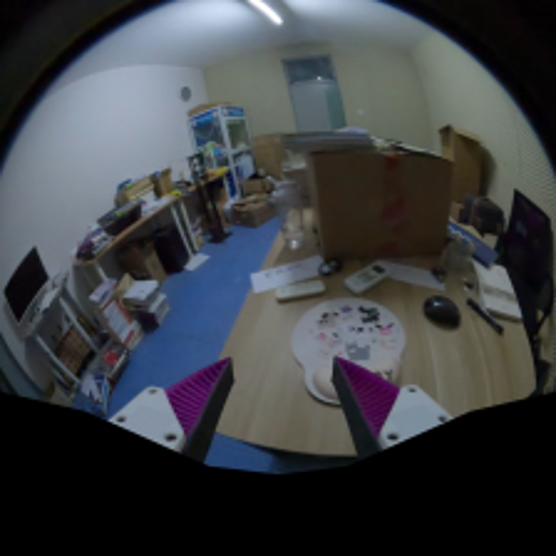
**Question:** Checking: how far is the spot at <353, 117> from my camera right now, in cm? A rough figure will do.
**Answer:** 273 centimeters.

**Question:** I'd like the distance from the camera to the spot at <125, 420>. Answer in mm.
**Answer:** The depth is 62 millimeters.

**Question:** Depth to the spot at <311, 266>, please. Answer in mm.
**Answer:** It's about 627 millimeters away.

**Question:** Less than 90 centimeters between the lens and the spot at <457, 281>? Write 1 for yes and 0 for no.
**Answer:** 1

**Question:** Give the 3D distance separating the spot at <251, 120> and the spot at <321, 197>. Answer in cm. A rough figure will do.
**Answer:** They're about 383 centimeters apart.

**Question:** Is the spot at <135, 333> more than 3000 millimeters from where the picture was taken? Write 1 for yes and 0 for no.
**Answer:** 0

